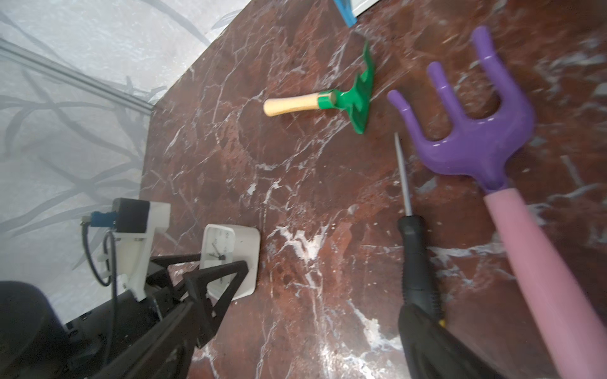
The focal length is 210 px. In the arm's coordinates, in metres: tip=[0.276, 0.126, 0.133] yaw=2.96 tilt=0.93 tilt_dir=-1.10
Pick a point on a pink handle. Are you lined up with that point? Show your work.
Pink handle: at (536, 259)
Going straight down, the gripper lands at: (387, 279)
Offset right in the image ≈ 0.092 m
Offset up in the image ≈ 0.021 m
Image right, in the arm's axes = (cos(yaw), sin(yaw)) = (cos(2.96), sin(2.96)) = (-0.984, 0.181)
Image up, in the arm's axes = (-sin(yaw), cos(yaw)) = (-0.181, -0.984)
Move = offset right × image right + offset up × image up = 0.092 × (-0.984, 0.181) + 0.021 × (-0.181, -0.984) = (-0.094, -0.004) m
Target = tip + move = (0.276, 0.126) + (-0.094, -0.004) = (0.182, 0.122) m
Length of the move = √((-0.094)² + (-0.004)²) = 0.094 m
Lined up (within 0.02 m)? 0.094 ≥ 0.02, so no
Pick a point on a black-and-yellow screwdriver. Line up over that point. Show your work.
Black-and-yellow screwdriver: at (413, 256)
Going straight down, the gripper lands at: (387, 279)
Offset right in the image ≈ 0.026 m
Offset up in the image ≈ 0.020 m
Image right, in the arm's axes = (cos(yaw), sin(yaw)) = (cos(2.96), sin(2.96)) = (-0.984, 0.181)
Image up, in the arm's axes = (-sin(yaw), cos(yaw)) = (-0.181, -0.984)
Move = offset right × image right + offset up × image up = 0.026 × (-0.984, 0.181) + 0.020 × (-0.181, -0.984) = (-0.029, -0.015) m
Target = tip + move = (0.276, 0.126) + (-0.029, -0.015) = (0.247, 0.111) m
Length of the move = √((-0.029)² + (-0.015)²) = 0.033 m
Already lined up (within 0.02 m)? 0.033 ≥ 0.02, so no
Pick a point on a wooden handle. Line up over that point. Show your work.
Wooden handle: at (294, 105)
Going straight down, the gripper lands at: (387, 279)
Offset right in the image ≈ -0.093 m
Offset up in the image ≈ 0.189 m
Image right, in the arm's axes = (cos(yaw), sin(yaw)) = (cos(2.96), sin(2.96)) = (-0.984, 0.181)
Image up, in the arm's axes = (-sin(yaw), cos(yaw)) = (-0.181, -0.984)
Move = offset right × image right + offset up × image up = -0.093 × (-0.984, 0.181) + 0.189 × (-0.181, -0.984) = (0.057, -0.203) m
Target = tip + move = (0.276, 0.126) + (0.057, -0.203) = (0.333, -0.077) m
Length of the move = √(0.057² + (-0.203)²) = 0.211 m
Already lined up (within 0.02 m)? 0.211 ≥ 0.02, so no
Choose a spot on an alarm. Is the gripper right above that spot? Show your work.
Alarm: at (246, 241)
Going straight down, the gripper lands at: (387, 279)
Offset right in the image ≈ -0.170 m
Offset up in the image ≈ 0.030 m
Image right, in the arm's axes = (cos(yaw), sin(yaw)) = (cos(2.96), sin(2.96)) = (-0.984, 0.181)
Image up, in the arm's axes = (-sin(yaw), cos(yaw)) = (-0.181, -0.984)
Move = offset right × image right + offset up × image up = -0.170 × (-0.984, 0.181) + 0.030 × (-0.181, -0.984) = (0.162, -0.060) m
Target = tip + move = (0.276, 0.126) + (0.162, -0.060) = (0.438, 0.066) m
Length of the move = √(0.162² + (-0.060)²) = 0.173 m
Lined up (within 0.02 m)? 0.173 ≥ 0.02, so no
